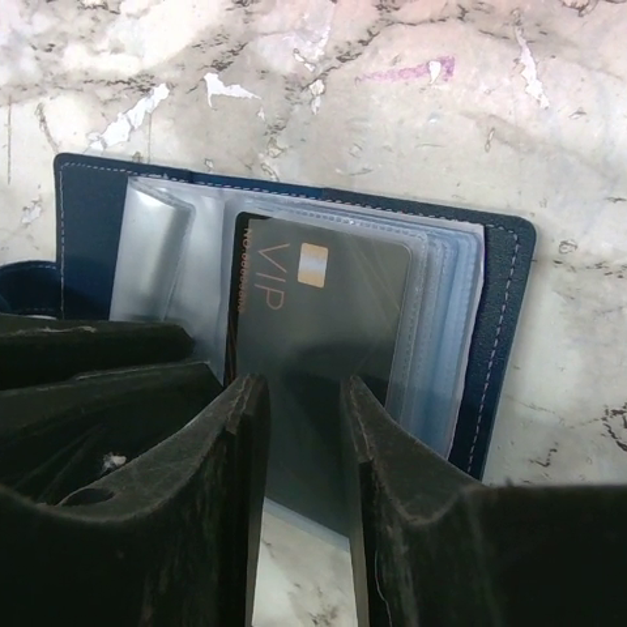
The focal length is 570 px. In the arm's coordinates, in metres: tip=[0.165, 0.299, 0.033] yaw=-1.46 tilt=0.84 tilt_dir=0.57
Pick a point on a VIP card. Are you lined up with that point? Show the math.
VIP card: pixel (328, 314)
Going straight down, the gripper lands at: (334, 373)
Offset right in the image ≈ -0.002 m
Offset up in the image ≈ 0.017 m
Image right, in the arm's axes = (cos(yaw), sin(yaw)) = (cos(-1.46), sin(-1.46)) = (0.111, -0.994)
Image up, in the arm's axes = (-sin(yaw), cos(yaw)) = (0.994, 0.111)
Move = offset right × image right + offset up × image up = -0.002 × (0.111, -0.994) + 0.017 × (0.994, 0.111) = (0.017, 0.004) m
Target = tip + move = (0.165, 0.299) + (0.017, 0.004) = (0.182, 0.303) m
Distance to move = √(0.017² + 0.004²) = 0.017 m
Lined up (within 0.02 m)? 0.017 < 0.02, so yes
